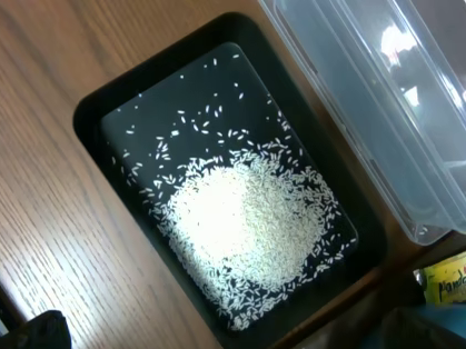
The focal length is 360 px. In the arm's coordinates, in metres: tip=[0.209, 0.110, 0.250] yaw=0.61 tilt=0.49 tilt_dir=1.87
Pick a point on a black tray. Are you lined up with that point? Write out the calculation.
Black tray: at (144, 100)
Spot straight below the gripper: (179, 238)
Offset right in the picture ≈ -0.035 m
Offset up in the picture ≈ 0.130 m
Picture right, in the arm's axes = (cos(yaw), sin(yaw)) = (cos(0.61), sin(0.61)) = (0.820, 0.573)
Picture up, in the arm's axes = (-sin(yaw), cos(yaw)) = (-0.573, 0.820)
Move = offset right × picture right + offset up × picture up = -0.035 × (0.820, 0.573) + 0.130 × (-0.573, 0.820) = (-0.103, 0.087) m
Target = tip + move = (0.209, 0.110) + (-0.103, 0.087) = (0.106, 0.197) m
Length of the move = √((-0.103)² + 0.087²) = 0.135 m
Lined up (within 0.02 m)? 0.135 ≥ 0.02, so no
